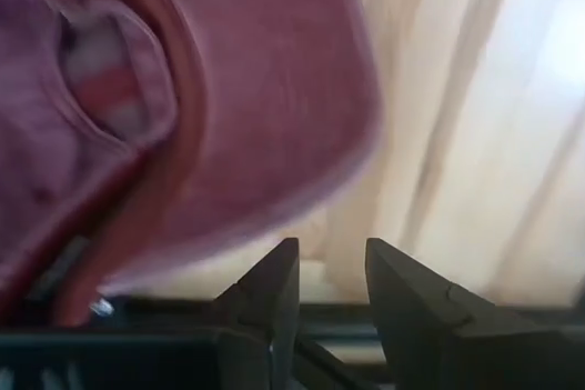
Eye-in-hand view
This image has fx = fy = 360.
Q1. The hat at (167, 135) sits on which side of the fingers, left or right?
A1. Measured against the claw, the hat at (167, 135) lies left.

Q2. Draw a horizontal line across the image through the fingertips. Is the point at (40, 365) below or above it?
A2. In the image, the point at (40, 365) is below the fingertips.

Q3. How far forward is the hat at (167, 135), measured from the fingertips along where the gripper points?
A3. The fingertips would come level with the hat at (167, 135) after a forward move of 5.8cm.

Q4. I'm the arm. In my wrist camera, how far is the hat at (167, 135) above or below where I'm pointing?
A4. The gripper's vertical error to the hat at (167, 135), expressed in its own frame, is 2.6cm up.

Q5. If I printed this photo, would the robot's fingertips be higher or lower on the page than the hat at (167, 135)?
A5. In the photo, the robot's fingertips appear lower than the hat at (167, 135).

